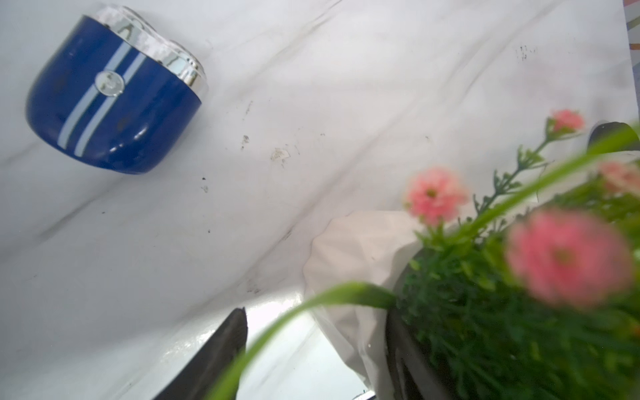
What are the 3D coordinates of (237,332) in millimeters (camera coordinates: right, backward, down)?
(-31, -86, 50)

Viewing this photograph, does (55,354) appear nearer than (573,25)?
Yes

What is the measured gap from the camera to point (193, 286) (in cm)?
13.7

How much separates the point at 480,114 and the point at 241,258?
25.8 centimetres

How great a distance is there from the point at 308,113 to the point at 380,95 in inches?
2.65

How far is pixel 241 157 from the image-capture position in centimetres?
14.9

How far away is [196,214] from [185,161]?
0.103ft

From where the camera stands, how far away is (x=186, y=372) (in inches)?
2.48

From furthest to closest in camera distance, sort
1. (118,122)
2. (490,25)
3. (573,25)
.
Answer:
(573,25) > (490,25) > (118,122)

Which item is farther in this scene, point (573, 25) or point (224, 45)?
point (573, 25)

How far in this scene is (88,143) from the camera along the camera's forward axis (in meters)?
0.099

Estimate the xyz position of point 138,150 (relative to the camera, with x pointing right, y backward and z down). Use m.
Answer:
(-0.087, -0.108, -0.020)

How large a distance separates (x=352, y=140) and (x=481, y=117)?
0.153m

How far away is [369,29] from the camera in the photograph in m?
0.186

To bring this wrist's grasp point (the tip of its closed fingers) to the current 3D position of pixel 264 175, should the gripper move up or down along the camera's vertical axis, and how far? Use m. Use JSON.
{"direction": "up", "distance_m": 0.063}

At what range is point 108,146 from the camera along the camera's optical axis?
10.2 centimetres

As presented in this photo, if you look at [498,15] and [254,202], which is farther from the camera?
[498,15]

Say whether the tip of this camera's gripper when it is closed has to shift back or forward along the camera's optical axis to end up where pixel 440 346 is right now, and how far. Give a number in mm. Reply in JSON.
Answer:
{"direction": "back", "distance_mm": 19}

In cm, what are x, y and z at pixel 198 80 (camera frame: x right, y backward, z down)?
(-6.3, -11.8, -5.7)

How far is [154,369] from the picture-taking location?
12.9cm

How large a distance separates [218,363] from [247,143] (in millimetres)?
115

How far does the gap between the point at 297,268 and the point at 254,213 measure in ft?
0.156

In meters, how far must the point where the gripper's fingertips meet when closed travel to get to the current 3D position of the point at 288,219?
0.074

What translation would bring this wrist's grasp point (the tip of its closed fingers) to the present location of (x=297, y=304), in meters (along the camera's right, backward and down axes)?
(-0.014, -0.063, 0.021)

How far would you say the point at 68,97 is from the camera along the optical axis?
96mm

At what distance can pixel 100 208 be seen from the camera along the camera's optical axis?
0.123m

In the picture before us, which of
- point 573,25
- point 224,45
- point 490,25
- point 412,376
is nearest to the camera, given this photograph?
point 412,376
